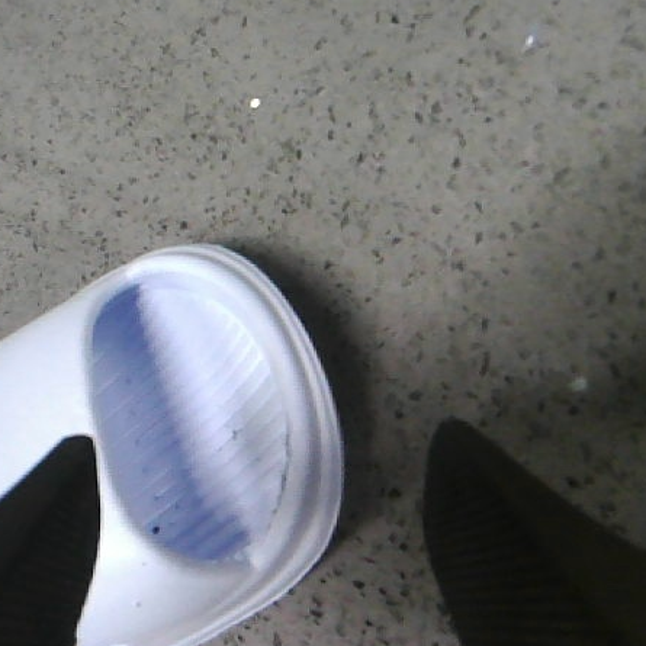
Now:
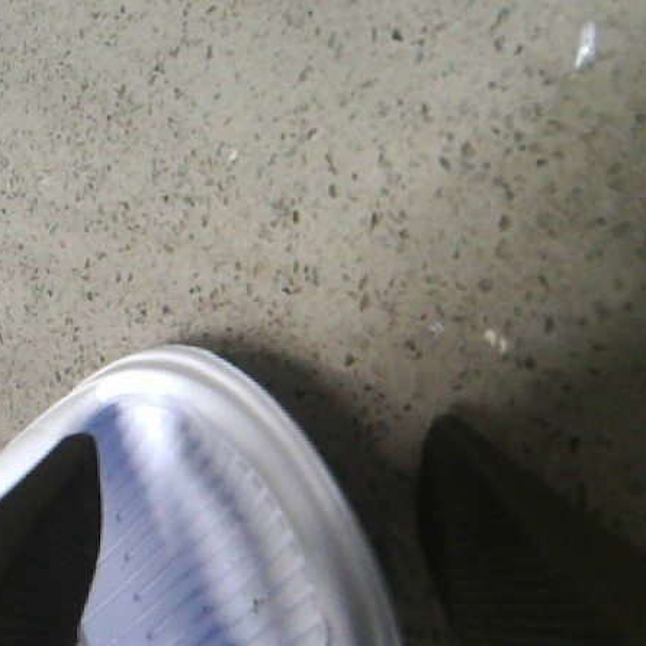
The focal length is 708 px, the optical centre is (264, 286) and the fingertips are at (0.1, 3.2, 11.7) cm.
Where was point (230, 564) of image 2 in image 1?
[218, 406]
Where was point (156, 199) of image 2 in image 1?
[185, 137]
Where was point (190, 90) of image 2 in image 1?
[225, 51]
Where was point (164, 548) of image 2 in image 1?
[162, 388]
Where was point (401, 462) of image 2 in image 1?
[360, 340]
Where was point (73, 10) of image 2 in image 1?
out of view
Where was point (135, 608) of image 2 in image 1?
[131, 420]
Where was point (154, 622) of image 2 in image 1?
[143, 433]
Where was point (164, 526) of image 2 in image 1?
[165, 371]
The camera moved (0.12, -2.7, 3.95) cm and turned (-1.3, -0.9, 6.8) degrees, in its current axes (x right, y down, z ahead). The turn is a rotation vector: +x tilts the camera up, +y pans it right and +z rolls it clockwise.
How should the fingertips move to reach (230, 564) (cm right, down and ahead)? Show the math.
Same point in image 1: (218, 406)
Lens distortion: small
With the camera's turn undone = (218, 406) rotated by (1.3, 0.9, -6.8) degrees = (243, 393)
Shift in y = 393 - 564 = -171 px
Pixels from centre = 393 - 286 = 107 px
Depth = (focal length × move down - pixels from centre × move ahead) / shift = (708 × (-2.7) - 107 × 3.95) / (-171) = (-1911.6 - 422.65) / (-171) = -2334.25 / (-171) = 13.7 cm
Right of the camera = (x - centre x) × depth / focal length = (230 - 264) × 13.7 / 708 = -0.7 cm
Down from the camera = (y - centre y) × depth / focal length = (564 - 286) × 13.7 / 708 = 5.4 cm
From the fingertips = (right, down, depth) - fingertips = (-0.7, 5.4, 13.7) - (0.1, 3.2, 11.7) = (-0.8, 2.2, 2.0) cm
Between the fingers? no
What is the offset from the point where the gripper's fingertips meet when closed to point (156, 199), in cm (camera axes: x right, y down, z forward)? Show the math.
Same point in image 1: (185, 137)
Lens distortion: small
With the camera's turn undone = (185, 137) rotated by (1.3, 0.9, -6.8) degrees = (178, 130)
Shift in y = 130 - 199 = -69 px
Pixels from centre = 130 - 286 = -156 px
Depth = (focal length × move down - pixels from centre × move ahead) / shift = (708 × (-2.7) - (-156) × 3.95) / (-69) = (-1911.6 - (-616.2)) / (-69) = -1295.4 / (-69) = 18.8 cm
Right of the camera = (x - centre x) × depth / focal length = (156 - 264) × 18.8 / 708 = -2.9 cm
Down from the camera = (y - centre y) × depth / focal length = (199 - 286) × 18.8 / 708 = -2.3 cm
From the fingertips = (right, down, depth) - fingertips = (-2.9, -2.3, 18.8) - (0.1, 3.2, 11.7) = (-3.0, -5.5, 7.1) cm
Between the fingers? no
